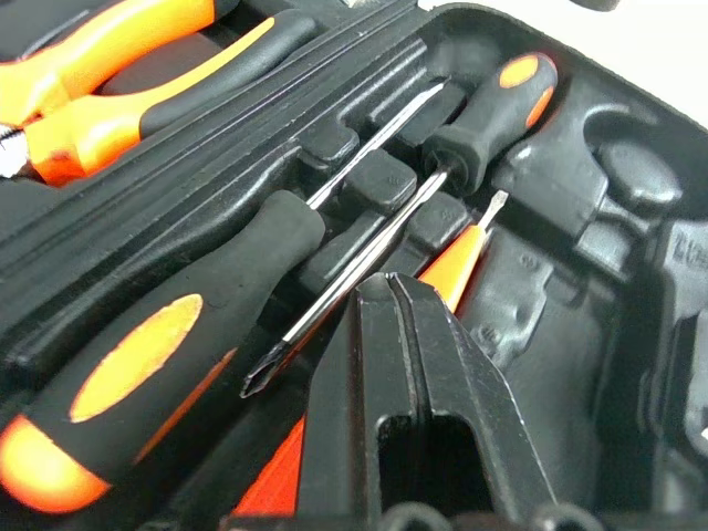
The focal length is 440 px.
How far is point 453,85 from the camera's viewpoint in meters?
0.164

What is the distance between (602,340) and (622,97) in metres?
0.100

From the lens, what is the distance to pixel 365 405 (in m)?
0.057

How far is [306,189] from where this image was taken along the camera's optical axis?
127 mm

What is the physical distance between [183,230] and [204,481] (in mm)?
54

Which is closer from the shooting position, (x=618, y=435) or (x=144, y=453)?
(x=144, y=453)

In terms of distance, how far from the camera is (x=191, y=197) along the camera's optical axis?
3.96 inches

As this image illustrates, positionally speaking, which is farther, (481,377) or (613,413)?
(613,413)

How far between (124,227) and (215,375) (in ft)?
0.123

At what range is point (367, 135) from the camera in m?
0.145

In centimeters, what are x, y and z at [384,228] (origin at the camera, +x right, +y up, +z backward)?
(0.9, 1.0, -12.0)

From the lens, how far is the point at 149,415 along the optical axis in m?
0.076

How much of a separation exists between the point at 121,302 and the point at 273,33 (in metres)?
0.101

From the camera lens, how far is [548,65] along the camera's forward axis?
0.545ft

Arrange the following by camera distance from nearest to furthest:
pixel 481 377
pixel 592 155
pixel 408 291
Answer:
pixel 481 377, pixel 408 291, pixel 592 155

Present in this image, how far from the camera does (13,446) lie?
0.227 feet

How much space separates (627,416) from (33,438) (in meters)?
0.125

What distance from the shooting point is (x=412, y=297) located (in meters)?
0.085

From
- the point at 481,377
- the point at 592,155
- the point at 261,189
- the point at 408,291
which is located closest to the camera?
the point at 481,377

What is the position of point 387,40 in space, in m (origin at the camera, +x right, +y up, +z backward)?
(0.013, 0.080, -0.152)

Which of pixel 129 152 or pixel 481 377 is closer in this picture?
pixel 481 377

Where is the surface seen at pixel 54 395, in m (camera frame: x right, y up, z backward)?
(-0.051, -0.022, -0.073)
